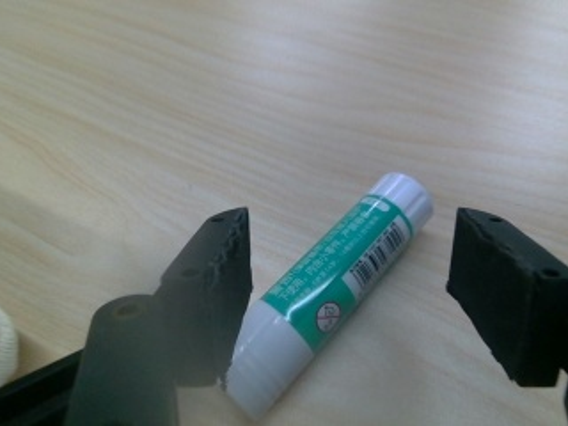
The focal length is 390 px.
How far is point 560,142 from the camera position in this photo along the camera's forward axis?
0.583 feet

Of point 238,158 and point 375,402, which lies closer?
point 375,402

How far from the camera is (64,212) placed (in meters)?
0.18

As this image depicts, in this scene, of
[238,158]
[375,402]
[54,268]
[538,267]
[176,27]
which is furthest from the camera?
[176,27]

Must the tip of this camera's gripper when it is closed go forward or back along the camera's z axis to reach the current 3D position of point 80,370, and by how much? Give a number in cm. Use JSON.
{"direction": "back", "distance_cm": 5.4}

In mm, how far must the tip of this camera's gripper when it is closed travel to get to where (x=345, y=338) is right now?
44

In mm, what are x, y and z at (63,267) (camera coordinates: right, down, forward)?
(-87, 22, 161)

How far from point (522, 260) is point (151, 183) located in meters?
0.15

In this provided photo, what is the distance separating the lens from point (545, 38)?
22.4 centimetres

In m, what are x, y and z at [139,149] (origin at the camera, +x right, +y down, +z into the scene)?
(-0.070, -0.031, 0.193)

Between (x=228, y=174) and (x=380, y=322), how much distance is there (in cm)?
9.4

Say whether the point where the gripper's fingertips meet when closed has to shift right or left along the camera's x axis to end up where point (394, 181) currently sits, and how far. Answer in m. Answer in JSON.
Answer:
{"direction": "right", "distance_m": 0.023}

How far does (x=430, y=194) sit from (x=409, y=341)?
67mm

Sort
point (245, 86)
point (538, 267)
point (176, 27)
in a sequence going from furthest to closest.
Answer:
point (176, 27), point (245, 86), point (538, 267)

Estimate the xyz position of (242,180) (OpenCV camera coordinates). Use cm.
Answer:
(-1.9, -1.5, 17.9)

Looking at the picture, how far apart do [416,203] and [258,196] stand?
0.228ft

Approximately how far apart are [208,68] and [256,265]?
5.08 inches

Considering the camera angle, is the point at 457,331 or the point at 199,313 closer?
the point at 199,313

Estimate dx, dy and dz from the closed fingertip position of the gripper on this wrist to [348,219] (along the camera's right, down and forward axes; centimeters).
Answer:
(0.4, -0.6, 2.6)

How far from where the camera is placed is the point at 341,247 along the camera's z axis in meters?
0.13

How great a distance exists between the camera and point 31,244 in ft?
0.55

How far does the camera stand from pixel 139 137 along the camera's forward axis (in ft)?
0.65

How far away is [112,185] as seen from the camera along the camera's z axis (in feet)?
0.60

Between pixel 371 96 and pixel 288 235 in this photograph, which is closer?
pixel 288 235

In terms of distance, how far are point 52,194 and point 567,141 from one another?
0.804ft

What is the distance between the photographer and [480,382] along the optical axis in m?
0.12

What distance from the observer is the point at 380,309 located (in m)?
0.14
